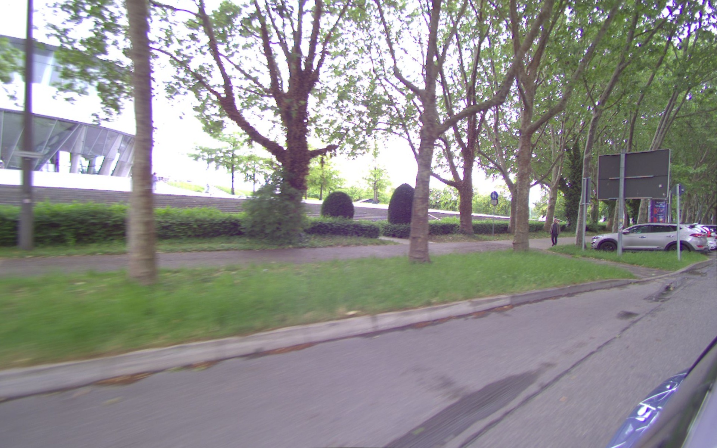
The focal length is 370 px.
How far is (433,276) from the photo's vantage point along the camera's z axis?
6849 millimetres

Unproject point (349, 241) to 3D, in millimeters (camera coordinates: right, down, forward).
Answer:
(-198, 956, 16621)

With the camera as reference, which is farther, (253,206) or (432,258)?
(253,206)

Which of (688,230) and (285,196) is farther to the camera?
(688,230)

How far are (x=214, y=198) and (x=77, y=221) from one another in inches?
597

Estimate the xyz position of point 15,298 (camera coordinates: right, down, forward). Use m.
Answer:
(-4.10, 0.92, 4.49)

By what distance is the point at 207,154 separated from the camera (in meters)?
37.4

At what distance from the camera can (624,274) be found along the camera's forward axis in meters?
9.43

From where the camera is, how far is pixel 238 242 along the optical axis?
14.0 metres

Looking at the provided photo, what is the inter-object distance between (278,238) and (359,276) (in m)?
7.87

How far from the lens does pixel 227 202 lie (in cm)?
2633

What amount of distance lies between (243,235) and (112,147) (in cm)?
6022

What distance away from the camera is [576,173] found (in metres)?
38.7

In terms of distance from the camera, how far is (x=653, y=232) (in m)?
17.2

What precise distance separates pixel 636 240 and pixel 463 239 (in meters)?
8.42

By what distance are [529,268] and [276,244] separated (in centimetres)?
902

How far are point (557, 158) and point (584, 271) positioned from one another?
22.8 m

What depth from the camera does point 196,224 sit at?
13981 millimetres

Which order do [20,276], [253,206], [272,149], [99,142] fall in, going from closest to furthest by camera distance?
1. [20,276]
2. [253,206]
3. [272,149]
4. [99,142]

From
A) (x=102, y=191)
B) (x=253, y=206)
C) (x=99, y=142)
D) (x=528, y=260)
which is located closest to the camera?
(x=528, y=260)

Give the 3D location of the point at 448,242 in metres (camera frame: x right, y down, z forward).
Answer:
(5.15, 1.21, 20.15)

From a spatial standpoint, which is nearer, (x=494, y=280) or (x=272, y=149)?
(x=494, y=280)

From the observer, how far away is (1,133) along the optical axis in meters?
48.6
